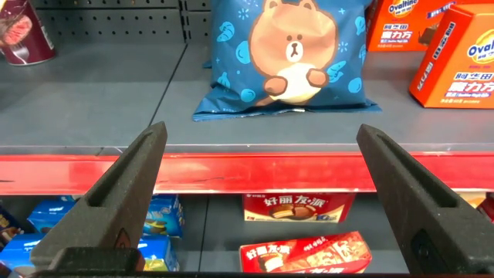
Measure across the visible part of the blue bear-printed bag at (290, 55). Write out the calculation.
True size ≈ 15.6 cm
Endpoints: (211, 60), (366, 51)
Size in pixels = √((366 − 211)² + (60 − 51)²) = 155 px
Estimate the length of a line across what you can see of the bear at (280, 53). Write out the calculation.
True size ≈ 8.1 cm
Endpoints: (250, 53), (335, 53)
Size in pixels = 335 − 250 = 85 px
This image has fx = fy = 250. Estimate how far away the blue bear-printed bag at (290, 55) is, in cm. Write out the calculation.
Depth = focal length × true size ÷ size in pixels = 250 × 15.6 ÷ 155 = 25.2 cm
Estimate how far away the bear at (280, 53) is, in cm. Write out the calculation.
Depth = focal length × true size ÷ size in pixels = 250 × 8.1 ÷ 85 = 23.8 cm
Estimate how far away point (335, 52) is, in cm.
23.9
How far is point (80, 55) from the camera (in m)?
0.413
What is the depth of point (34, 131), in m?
0.266
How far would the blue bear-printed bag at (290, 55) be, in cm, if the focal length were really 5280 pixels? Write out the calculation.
Depth = focal length × true size ÷ size in pixels = 5280 × 15.6 ÷ 155 = 531.4 cm
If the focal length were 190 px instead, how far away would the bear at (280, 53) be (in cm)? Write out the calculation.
Depth = focal length × true size ÷ size in pixels = 190 × 8.1 ÷ 85 = 18.1 cm
